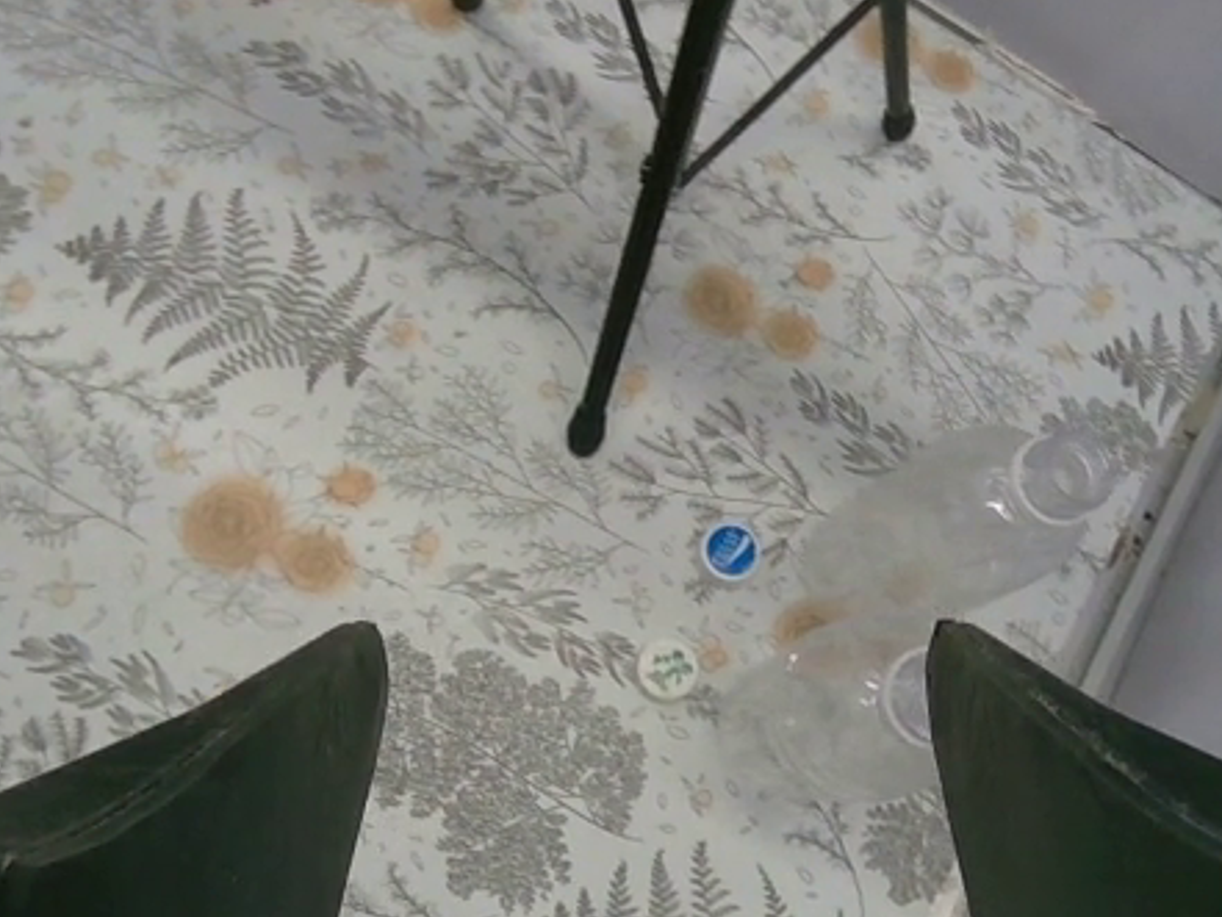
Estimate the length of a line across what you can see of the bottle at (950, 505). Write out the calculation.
True size ~ 6.0 cm
Endpoints: (923, 450), (996, 596)
Apparent size = sqrt((996 - 923)**2 + (596 - 450)**2) = 163 px
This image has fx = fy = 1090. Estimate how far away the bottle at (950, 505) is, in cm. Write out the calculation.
Depth = focal length * true size / apparent size = 1090 * 6.0 / 163 = 40.1 cm
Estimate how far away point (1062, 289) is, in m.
0.61
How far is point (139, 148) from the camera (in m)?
0.54
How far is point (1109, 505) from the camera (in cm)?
57.6
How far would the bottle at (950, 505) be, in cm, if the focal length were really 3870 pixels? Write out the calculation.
Depth = focal length * true size / apparent size = 3870 * 6.0 / 163 = 142.5 cm
